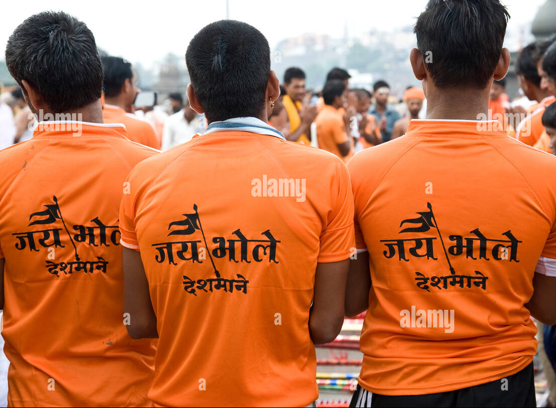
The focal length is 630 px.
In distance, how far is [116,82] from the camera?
179 inches

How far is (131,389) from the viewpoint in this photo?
2188mm

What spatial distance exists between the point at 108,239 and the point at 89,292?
19 centimetres

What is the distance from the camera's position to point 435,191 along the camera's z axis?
6.27 ft

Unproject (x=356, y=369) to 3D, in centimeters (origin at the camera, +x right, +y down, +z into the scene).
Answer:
(60, 126, 480)

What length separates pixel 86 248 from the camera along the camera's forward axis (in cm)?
214

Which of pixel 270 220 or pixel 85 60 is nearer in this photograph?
pixel 270 220

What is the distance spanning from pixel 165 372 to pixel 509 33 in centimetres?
185

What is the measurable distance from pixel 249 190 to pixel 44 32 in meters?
0.96

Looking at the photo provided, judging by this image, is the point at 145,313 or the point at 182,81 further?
the point at 182,81

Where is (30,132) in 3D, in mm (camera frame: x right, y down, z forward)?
(-3380, -973, 8649)

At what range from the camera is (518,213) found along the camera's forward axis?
6.19 ft

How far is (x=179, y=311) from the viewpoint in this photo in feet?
6.30

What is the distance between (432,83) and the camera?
201cm

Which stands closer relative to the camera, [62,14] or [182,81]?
[62,14]

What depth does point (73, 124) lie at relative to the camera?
7.18ft

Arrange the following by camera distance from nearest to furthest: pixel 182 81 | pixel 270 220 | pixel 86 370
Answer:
pixel 270 220 < pixel 86 370 < pixel 182 81

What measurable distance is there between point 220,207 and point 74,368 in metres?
0.84

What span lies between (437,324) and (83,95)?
140cm

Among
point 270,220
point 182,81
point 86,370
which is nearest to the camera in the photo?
point 270,220

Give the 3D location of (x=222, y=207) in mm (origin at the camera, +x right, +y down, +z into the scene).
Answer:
(-161, 10, 1850)

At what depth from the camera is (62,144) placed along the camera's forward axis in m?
2.17

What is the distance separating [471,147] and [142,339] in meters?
1.27
